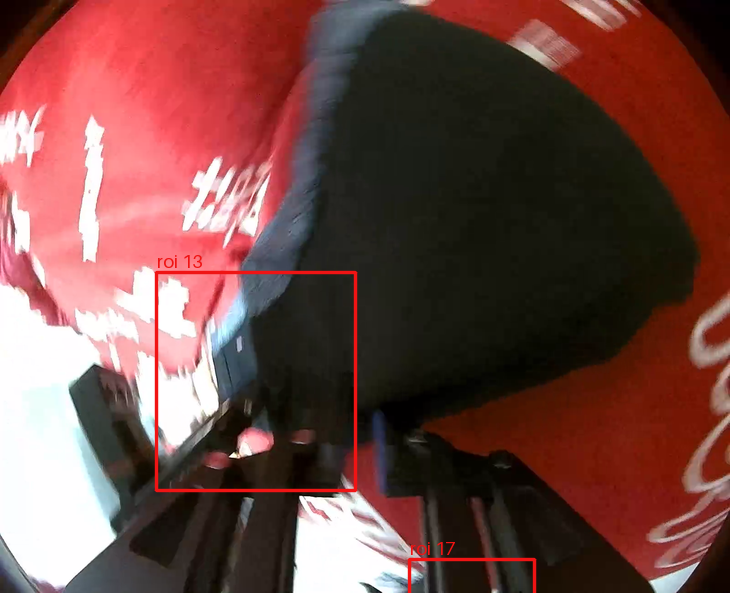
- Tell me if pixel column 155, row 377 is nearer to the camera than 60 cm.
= No
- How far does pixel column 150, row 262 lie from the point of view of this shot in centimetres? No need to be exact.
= 37
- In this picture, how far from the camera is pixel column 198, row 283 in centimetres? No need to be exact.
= 46
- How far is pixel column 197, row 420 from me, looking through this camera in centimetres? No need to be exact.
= 100
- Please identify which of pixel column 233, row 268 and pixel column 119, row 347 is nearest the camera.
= pixel column 233, row 268
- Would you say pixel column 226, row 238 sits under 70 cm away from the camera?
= Yes
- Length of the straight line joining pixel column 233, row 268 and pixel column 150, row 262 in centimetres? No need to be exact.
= 15
